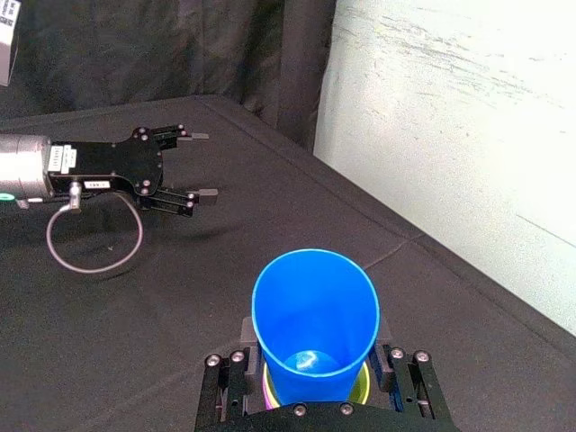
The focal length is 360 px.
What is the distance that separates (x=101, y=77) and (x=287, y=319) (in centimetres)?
68.1

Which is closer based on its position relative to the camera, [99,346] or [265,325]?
[265,325]

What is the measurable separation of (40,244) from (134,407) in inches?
9.20

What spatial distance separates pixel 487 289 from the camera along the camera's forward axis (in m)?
0.411

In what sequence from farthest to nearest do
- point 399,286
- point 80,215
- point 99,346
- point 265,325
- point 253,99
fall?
point 253,99 → point 80,215 → point 399,286 → point 99,346 → point 265,325

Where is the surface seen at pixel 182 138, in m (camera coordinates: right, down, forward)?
(-0.119, -0.091, 0.385)

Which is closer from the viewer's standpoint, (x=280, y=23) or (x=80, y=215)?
(x=80, y=215)

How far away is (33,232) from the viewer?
0.406 meters

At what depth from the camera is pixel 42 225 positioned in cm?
41.8

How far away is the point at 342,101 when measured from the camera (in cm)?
90.7

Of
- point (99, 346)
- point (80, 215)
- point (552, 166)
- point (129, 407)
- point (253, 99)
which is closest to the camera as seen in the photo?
point (129, 407)

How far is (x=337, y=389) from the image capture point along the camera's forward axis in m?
0.157

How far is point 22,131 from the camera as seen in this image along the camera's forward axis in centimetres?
58.7

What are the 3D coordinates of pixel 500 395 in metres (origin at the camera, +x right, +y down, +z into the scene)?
(0.185, 0.154, 0.310)

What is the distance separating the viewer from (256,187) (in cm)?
52.9

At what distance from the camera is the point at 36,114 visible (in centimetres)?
65.0

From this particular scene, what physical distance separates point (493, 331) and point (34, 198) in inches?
18.41

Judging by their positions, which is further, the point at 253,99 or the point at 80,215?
the point at 253,99

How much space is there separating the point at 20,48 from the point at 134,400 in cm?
62.4

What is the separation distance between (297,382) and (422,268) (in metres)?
0.318

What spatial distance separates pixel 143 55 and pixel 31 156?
476 millimetres

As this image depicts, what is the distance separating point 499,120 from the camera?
608 mm

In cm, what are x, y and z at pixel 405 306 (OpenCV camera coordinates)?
(12.2, 9.1, 38.0)
